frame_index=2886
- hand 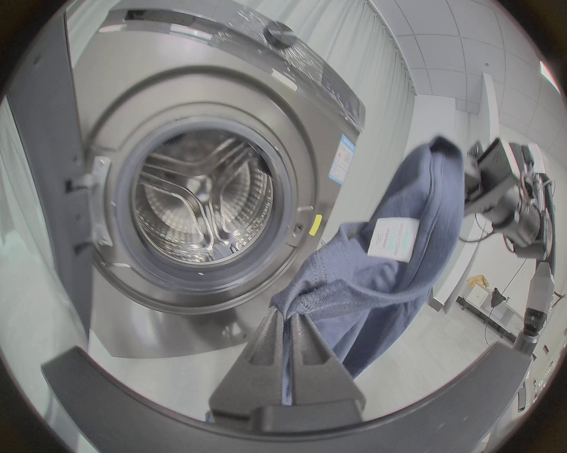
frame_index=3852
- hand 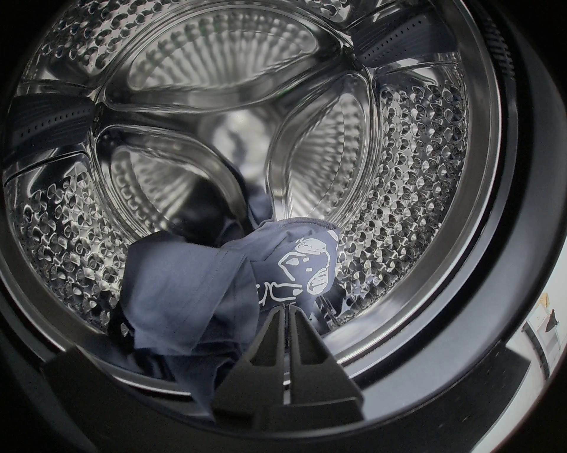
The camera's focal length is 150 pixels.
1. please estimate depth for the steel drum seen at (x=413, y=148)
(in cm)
17.8 centimetres
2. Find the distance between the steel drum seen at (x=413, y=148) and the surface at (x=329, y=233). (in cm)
19.7 centimetres
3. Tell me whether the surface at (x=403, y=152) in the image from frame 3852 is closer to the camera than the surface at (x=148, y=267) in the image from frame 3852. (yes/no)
No
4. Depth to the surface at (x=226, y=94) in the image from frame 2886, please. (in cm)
17.5 centimetres
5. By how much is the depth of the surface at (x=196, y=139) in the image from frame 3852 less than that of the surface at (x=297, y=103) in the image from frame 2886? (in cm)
5.4 centimetres
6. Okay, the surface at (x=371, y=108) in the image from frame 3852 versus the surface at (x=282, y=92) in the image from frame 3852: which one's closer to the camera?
The surface at (x=282, y=92) in the image from frame 3852
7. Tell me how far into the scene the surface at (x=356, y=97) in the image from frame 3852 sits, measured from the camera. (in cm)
20.8 centimetres
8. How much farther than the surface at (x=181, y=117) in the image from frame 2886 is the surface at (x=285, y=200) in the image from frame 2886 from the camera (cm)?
15.5 centimetres
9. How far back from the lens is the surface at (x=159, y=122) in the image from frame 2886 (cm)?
14.4 centimetres
